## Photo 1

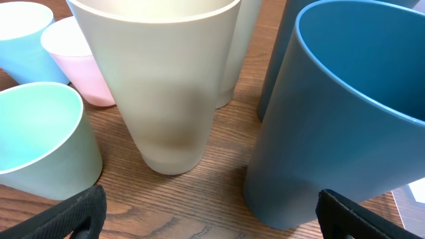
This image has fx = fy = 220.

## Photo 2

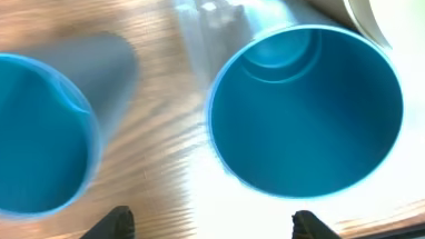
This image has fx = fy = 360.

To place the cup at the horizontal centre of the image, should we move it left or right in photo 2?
right
